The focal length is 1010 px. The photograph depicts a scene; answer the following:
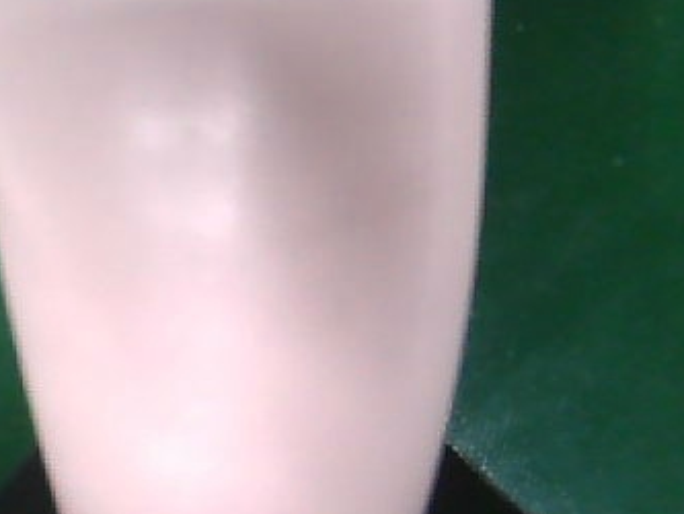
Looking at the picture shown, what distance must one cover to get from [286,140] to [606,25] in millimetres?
75

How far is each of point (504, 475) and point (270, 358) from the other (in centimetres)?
8.8

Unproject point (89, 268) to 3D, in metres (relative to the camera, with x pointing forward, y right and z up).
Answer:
(0.075, -0.019, -0.001)

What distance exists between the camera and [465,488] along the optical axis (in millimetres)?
98

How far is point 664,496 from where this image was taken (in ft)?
0.522

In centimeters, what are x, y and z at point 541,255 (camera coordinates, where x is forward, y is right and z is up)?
(14.4, 2.7, 0.0)

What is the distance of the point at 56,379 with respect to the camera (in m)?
0.080

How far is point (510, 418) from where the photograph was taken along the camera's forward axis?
0.500ft

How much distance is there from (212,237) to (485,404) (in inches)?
3.42

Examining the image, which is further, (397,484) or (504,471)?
(504,471)

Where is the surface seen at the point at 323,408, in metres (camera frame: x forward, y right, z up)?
(0.080, -0.001, -0.012)

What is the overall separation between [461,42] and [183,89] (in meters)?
0.024

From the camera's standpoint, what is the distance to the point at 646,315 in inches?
5.84

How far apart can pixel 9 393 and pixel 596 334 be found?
0.084 meters

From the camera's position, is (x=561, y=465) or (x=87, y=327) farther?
(x=561, y=465)

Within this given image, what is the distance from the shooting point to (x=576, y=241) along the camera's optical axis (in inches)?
5.65

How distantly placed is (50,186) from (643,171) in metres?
0.091

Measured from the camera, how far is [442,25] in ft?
0.255

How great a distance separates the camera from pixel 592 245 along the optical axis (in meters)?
0.144

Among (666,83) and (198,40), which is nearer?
(198,40)

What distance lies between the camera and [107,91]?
0.070 metres
